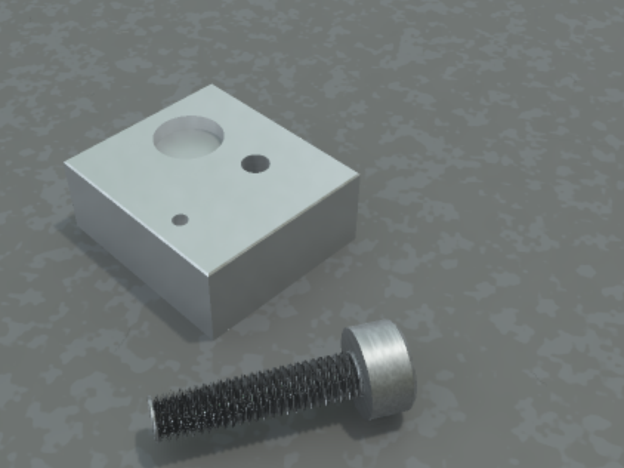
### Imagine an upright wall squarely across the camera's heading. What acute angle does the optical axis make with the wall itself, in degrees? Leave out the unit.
46

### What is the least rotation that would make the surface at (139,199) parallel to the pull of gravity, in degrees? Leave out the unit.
90

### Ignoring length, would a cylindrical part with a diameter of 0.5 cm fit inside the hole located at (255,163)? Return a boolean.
True

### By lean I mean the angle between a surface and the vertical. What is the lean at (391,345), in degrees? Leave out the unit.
78

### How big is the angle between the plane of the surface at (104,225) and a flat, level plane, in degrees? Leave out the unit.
90

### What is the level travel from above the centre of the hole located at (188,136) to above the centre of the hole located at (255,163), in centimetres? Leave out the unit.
2.4

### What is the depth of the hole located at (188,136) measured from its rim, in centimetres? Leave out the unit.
0.5

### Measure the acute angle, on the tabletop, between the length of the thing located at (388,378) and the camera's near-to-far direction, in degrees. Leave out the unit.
71

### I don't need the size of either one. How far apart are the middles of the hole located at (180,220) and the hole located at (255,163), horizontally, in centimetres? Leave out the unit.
3.1

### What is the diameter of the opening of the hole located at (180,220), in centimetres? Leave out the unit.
0.5

